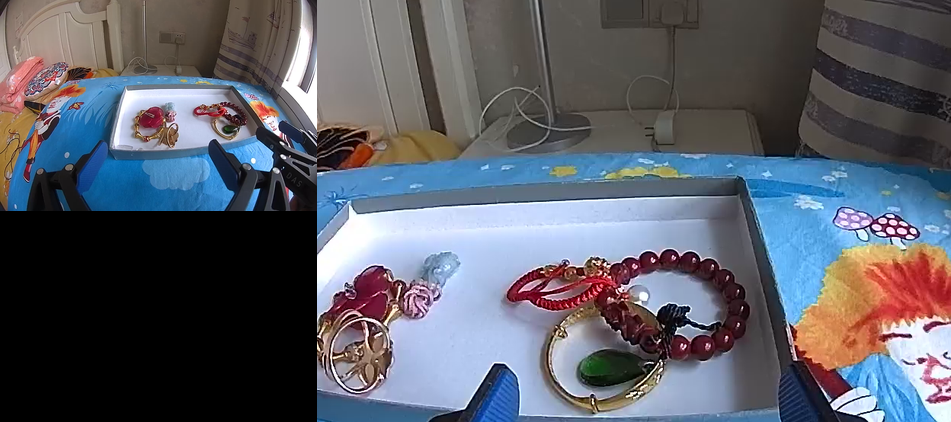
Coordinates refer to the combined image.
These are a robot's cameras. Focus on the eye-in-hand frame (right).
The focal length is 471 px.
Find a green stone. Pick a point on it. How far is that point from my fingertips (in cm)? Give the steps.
Where the fingertips would meet: pixel (653, 385), depth ≈ 12.9 cm
Green stone: pixel (615, 368), depth ≈ 20.7 cm
Forward = object depth - fingertip depth = 20.7 - 12.9 = 7.8 cm
Right of the fingertips ≈ -1.6 cm
Down from the fingertips ≈ 1.4 cm
Total distance = sqrt(forward^2 + right^2 + down^2) = sqrt(7.8^2 + (-1.6)^2 + 1.4^2) = 8.1 cm
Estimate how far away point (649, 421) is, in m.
0.163
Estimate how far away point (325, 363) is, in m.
0.212
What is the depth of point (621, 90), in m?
0.847
